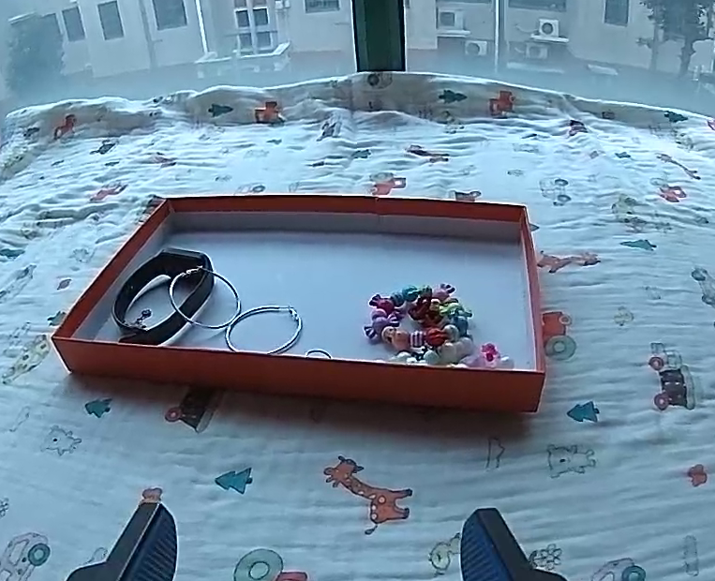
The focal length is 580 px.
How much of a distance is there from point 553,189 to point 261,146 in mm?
307

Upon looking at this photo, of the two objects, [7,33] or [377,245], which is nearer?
[377,245]

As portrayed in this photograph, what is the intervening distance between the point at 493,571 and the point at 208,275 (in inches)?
13.15

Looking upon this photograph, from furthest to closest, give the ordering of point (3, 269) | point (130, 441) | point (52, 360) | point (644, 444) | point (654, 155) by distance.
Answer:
point (654, 155), point (3, 269), point (52, 360), point (130, 441), point (644, 444)

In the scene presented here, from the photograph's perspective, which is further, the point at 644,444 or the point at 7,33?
the point at 7,33

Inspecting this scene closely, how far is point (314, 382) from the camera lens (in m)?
0.311

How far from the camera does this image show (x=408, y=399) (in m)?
0.307

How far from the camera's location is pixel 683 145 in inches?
23.18

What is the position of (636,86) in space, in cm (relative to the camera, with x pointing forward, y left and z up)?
(64.9, -35.9, 27.0)

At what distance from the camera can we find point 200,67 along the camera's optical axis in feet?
2.275

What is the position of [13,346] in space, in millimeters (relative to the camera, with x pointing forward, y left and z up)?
(377, 258, -36)

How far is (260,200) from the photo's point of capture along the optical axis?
1.538ft

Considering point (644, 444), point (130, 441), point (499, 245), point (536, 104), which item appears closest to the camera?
point (644, 444)

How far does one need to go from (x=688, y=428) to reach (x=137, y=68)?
73.6 cm

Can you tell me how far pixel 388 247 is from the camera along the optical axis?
1.449ft

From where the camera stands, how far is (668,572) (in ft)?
0.713

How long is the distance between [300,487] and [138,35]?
643 millimetres

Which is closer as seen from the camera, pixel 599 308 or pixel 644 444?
pixel 644 444

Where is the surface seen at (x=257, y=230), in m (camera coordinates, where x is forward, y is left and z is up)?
(0.477, 0.083, 0.051)

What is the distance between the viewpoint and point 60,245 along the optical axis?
490 millimetres

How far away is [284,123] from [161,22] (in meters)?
0.221

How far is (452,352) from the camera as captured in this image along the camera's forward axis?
326 millimetres

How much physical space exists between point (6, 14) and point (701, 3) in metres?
0.919
